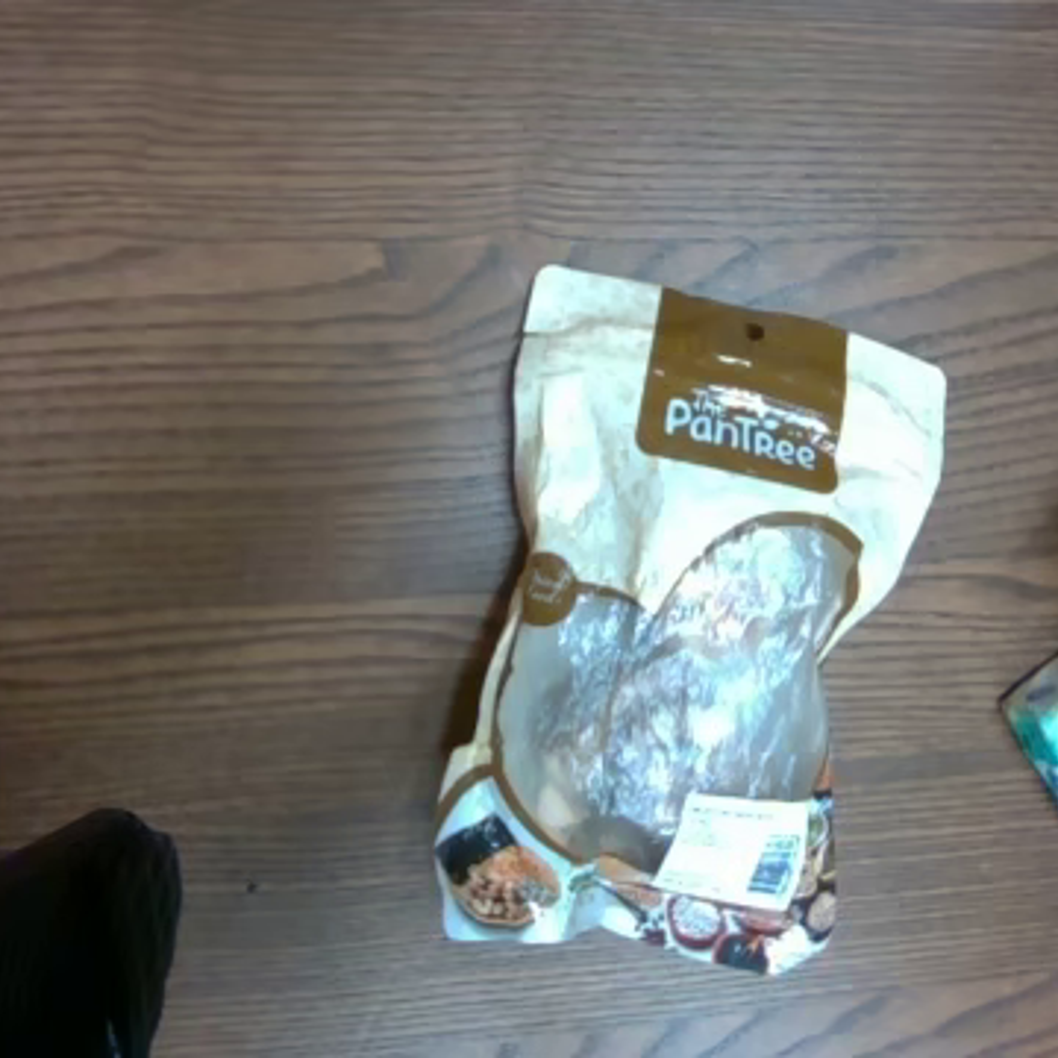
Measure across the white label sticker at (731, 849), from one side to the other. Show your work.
Actual size ≈ 3.4 cm
Edge pixels: (724, 900), (738, 801)
Size in the image = √((738 − 724)² + (900 − 801)²) = 100 px
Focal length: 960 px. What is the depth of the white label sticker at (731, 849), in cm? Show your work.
Depth = focal length × actual size / size in the image = 960 × 3.4 / 100 = 32.6 cm
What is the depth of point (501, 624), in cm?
33.6
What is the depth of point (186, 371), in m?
0.318
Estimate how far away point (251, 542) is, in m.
0.323
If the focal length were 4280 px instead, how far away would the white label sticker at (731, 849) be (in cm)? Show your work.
Depth = focal length × actual size / size in the image = 4280 × 3.4 / 100 = 145.5 cm
